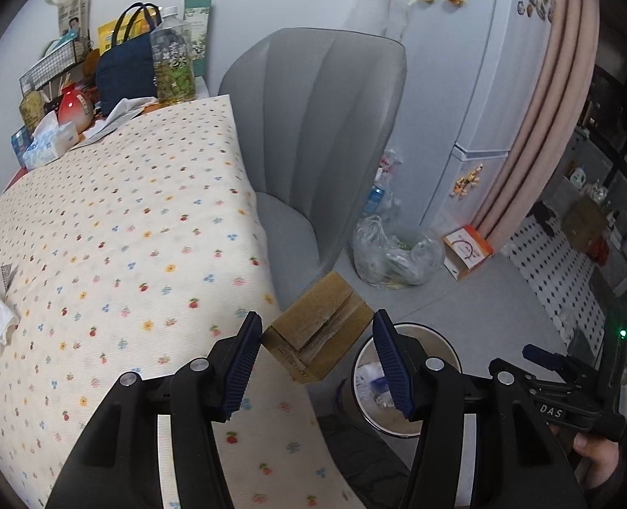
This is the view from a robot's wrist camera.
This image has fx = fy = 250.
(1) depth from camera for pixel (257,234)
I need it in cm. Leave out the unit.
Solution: 21.5
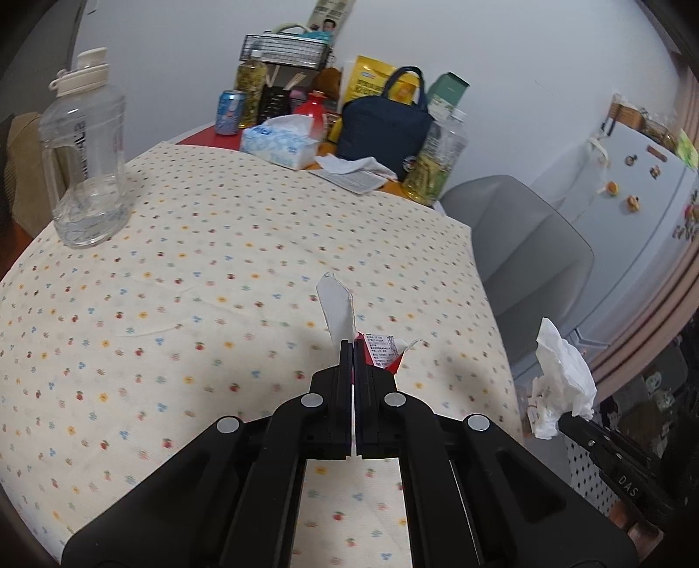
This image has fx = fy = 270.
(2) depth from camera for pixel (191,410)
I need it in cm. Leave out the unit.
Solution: 15.5
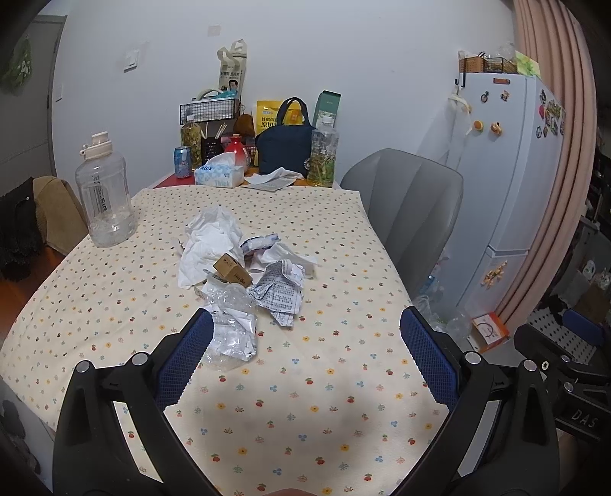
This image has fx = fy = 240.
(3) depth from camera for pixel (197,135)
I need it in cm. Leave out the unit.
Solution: 78.4
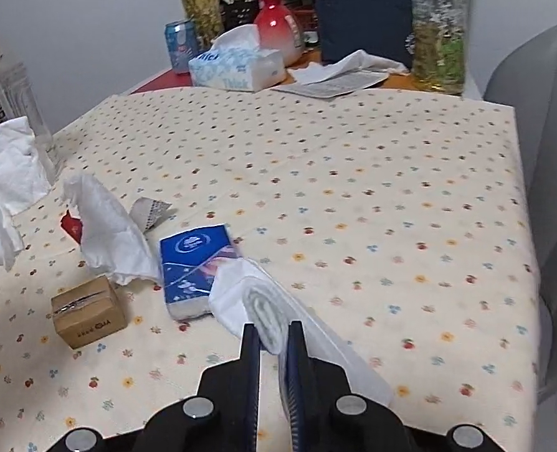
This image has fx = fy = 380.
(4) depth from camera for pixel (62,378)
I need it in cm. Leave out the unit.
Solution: 21.3
